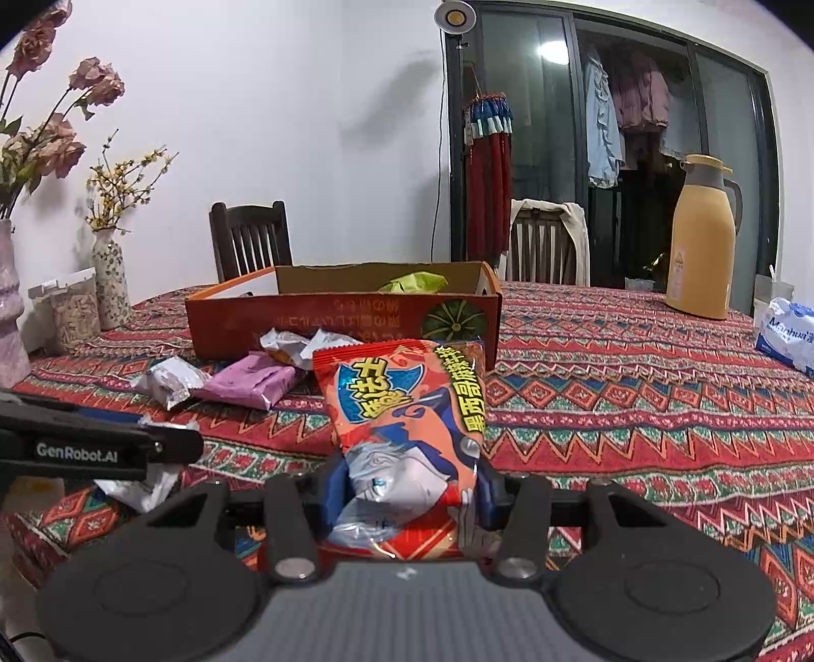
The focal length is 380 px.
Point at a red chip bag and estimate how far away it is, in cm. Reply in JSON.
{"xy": [405, 403], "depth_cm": 15.4}
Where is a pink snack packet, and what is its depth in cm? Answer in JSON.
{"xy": [255, 382], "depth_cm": 28.0}
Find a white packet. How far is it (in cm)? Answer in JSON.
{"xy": [171, 382], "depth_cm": 27.5}
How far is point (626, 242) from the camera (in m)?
3.174
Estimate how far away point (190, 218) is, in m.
0.871
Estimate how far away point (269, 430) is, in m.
0.254
